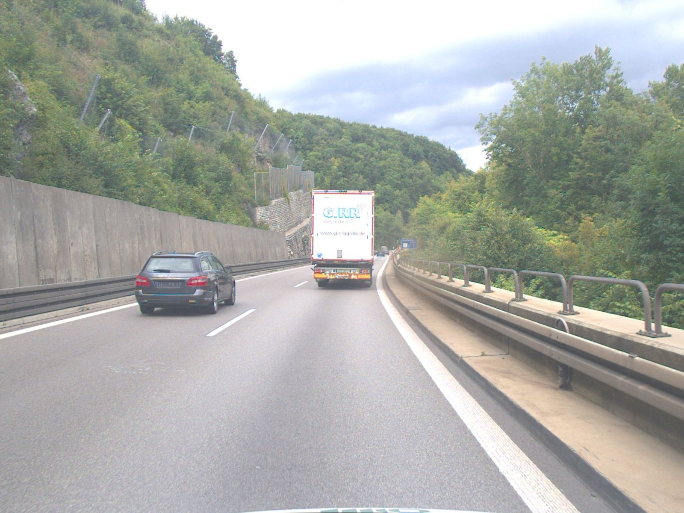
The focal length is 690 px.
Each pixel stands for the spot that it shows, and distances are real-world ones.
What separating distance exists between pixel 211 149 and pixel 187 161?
1361cm

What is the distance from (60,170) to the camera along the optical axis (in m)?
24.5

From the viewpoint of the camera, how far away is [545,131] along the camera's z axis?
2274 inches

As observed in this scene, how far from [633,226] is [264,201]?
158ft

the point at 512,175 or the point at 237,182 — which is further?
the point at 512,175

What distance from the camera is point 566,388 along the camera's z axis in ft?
23.3

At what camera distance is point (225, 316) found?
649 inches

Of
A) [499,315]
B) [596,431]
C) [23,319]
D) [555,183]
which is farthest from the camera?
[555,183]

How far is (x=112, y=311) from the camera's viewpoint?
57.6 feet

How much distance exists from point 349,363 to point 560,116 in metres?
53.1

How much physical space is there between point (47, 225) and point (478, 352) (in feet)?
41.0

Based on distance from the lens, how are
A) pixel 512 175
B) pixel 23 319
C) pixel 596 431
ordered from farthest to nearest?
pixel 512 175 → pixel 23 319 → pixel 596 431

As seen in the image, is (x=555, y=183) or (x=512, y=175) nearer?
(x=555, y=183)

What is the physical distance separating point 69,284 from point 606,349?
14754 mm

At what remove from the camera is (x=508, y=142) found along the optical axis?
213 feet

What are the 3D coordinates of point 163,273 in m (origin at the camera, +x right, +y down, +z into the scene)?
(-3.90, 0.35, 15.10)

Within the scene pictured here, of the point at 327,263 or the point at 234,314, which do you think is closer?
the point at 234,314

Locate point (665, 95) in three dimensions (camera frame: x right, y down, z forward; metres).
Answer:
(25.40, -12.04, 54.17)

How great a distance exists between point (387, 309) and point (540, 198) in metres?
44.4

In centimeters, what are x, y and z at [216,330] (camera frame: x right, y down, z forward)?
(-249, 139, 1368)

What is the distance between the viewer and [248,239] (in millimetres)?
46866

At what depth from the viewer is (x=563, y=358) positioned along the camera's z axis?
6.82 meters

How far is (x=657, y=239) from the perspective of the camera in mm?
18725
